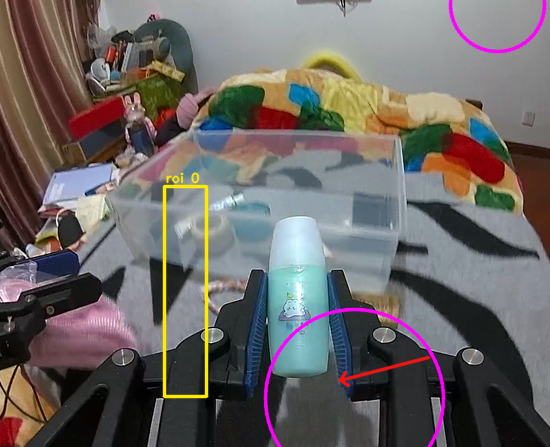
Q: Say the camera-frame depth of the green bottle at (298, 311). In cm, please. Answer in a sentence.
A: The green bottle at (298, 311) lies at roughly 10.5 cm from the camera.
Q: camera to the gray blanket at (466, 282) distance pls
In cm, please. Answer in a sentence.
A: In camera coordinates, the gray blanket at (466, 282) has a depth of 20.5 cm.
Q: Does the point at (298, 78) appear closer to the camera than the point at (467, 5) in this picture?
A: yes
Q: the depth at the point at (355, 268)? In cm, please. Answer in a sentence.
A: From where the picture was taken, the point at (355, 268) is about 19.8 cm away.
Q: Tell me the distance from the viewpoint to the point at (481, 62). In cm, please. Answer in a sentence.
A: From the viewpoint of this photo, the point at (481, 62) is 116.0 cm away.
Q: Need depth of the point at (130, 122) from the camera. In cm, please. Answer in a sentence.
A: Judging by eye, the point at (130, 122) is 110.0 cm from the camera.
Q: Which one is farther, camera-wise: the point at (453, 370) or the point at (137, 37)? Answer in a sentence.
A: As for the point at (453, 370) and the point at (137, 37), the farther away is the point at (137, 37).
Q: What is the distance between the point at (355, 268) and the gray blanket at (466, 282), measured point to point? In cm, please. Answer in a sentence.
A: The direct distance between the point at (355, 268) and the gray blanket at (466, 282) works out to 10.5 cm.
